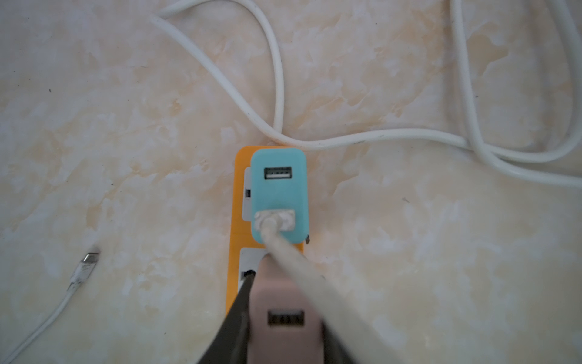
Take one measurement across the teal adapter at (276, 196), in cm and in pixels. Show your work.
Actual span ≈ 2.8 cm
Edges: (250, 197), (307, 195)
Apparent span = √((307 - 250)² + (197 - 195)²) = 57 px
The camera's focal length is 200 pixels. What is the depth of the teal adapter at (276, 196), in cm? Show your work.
Distance from the camera = focal length · actual span / apparent span = 200 · 2.8 / 57 = 9.8 cm
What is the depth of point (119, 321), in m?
0.16
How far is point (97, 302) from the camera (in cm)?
16.6
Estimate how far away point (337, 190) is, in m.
0.16
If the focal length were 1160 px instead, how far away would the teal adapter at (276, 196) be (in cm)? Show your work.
Distance from the camera = focal length · actual span / apparent span = 1160 · 2.8 / 57 = 57.0 cm
